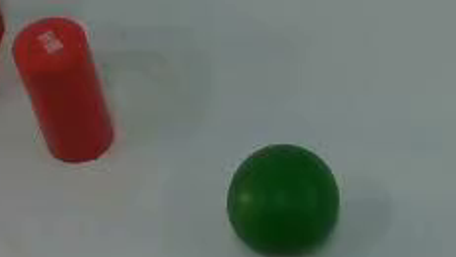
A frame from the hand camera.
1. For a two-finger grasp, how wide is the green ball at 283,194?
0.042 metres
2. What's the camera depth reading for the green ball at 283,194?
0.449 metres
